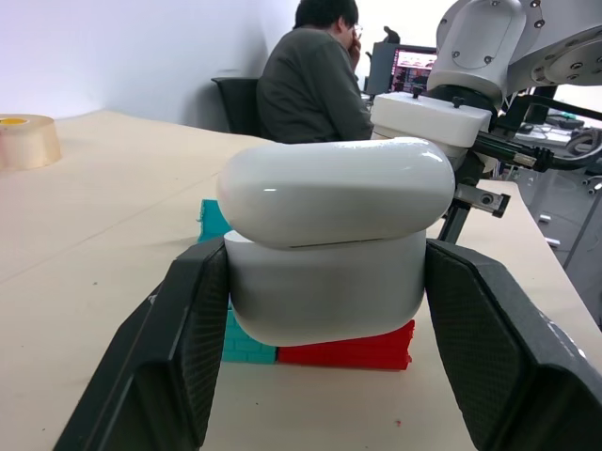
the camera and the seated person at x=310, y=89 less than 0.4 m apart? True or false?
false

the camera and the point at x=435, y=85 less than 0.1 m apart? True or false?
false

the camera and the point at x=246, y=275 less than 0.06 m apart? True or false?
false

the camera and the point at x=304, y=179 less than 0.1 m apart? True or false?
true

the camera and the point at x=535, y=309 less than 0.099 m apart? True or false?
true

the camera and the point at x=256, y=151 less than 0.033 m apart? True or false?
false

